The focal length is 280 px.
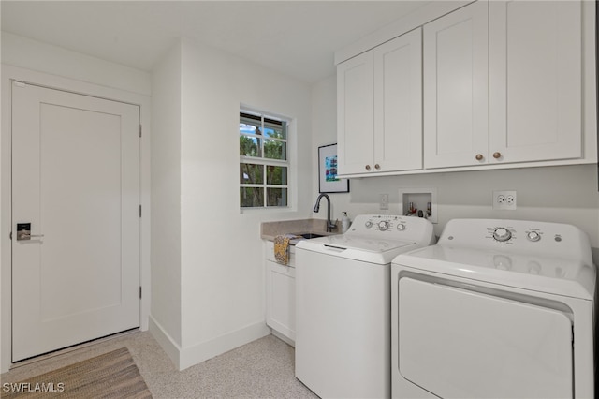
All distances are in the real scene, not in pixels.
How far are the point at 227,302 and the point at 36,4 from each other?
2.37m

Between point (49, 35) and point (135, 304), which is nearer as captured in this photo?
point (49, 35)

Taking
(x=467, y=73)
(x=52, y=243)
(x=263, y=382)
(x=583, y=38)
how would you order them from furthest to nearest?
(x=52, y=243) > (x=263, y=382) > (x=467, y=73) > (x=583, y=38)

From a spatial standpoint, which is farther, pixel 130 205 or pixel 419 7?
pixel 130 205

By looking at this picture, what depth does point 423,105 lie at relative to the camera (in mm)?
1729

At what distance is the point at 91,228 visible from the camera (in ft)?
7.88

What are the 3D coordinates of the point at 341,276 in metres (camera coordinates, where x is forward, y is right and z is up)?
(1.55, 0.23, -0.43)

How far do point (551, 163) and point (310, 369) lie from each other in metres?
1.73

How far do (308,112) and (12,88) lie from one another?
2385mm

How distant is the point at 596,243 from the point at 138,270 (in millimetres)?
3296

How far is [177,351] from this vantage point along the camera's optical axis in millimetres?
2041

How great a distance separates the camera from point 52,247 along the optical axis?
2.23 meters

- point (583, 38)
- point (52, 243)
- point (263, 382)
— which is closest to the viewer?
point (583, 38)

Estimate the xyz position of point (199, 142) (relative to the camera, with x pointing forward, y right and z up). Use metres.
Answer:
(2.12, -0.76, 0.43)

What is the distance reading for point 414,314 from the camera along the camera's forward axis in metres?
1.31

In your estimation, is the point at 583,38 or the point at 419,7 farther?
the point at 419,7

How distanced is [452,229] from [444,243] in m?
0.10

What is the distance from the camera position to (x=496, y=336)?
1.07 meters

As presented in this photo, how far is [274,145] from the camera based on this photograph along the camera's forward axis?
279cm

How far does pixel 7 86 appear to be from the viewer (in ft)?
6.64

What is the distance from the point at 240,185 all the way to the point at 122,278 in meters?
1.40

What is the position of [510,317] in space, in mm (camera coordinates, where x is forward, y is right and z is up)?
(1041, 793, -441)

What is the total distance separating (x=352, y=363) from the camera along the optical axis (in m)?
1.51
